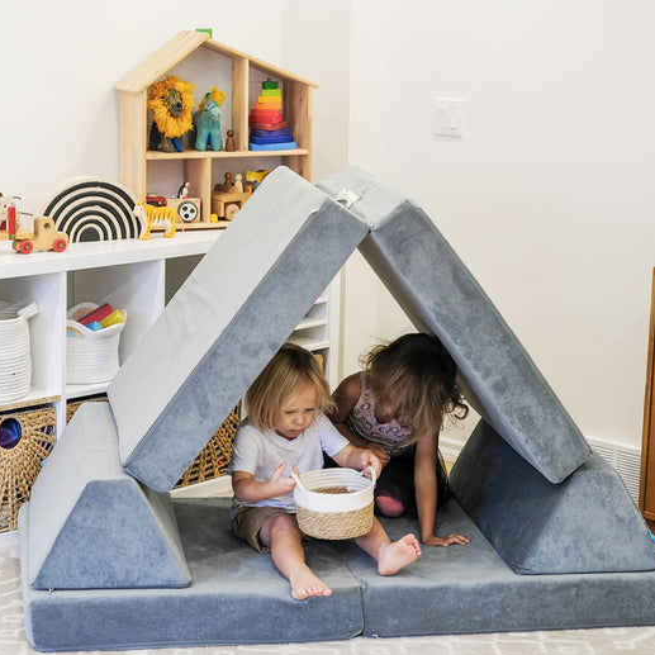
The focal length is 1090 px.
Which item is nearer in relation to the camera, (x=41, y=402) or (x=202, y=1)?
(x=41, y=402)

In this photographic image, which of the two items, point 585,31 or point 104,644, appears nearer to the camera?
point 104,644

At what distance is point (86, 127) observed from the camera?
295 cm

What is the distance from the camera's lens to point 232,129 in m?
3.24

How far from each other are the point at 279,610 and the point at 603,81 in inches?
66.6

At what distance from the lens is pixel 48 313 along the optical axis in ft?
8.45

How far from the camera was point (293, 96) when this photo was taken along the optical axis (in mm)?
3356

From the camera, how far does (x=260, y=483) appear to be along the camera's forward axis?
86.8 inches

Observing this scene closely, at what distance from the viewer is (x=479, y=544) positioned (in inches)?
90.8

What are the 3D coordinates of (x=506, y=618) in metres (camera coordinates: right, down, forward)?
(0.35, 0.56, 2.12)

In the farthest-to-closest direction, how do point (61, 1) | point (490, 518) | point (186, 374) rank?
point (61, 1) → point (490, 518) → point (186, 374)

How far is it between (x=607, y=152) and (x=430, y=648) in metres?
1.49

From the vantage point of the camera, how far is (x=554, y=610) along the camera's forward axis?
2136 millimetres

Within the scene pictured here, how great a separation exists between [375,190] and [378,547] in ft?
2.32

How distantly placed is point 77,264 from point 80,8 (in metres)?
0.78

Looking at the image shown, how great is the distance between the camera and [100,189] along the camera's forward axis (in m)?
2.78

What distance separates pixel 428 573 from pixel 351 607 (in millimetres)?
182

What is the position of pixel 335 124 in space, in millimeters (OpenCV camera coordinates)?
(24, -630, 3388)

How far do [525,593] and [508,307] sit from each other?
124 centimetres

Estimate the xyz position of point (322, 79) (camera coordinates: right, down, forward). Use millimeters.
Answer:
(-16, -772, 3386)

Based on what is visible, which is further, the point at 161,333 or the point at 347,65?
the point at 347,65

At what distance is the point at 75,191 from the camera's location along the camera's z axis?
2.74m

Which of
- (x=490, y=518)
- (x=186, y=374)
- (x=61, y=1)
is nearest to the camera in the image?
(x=186, y=374)
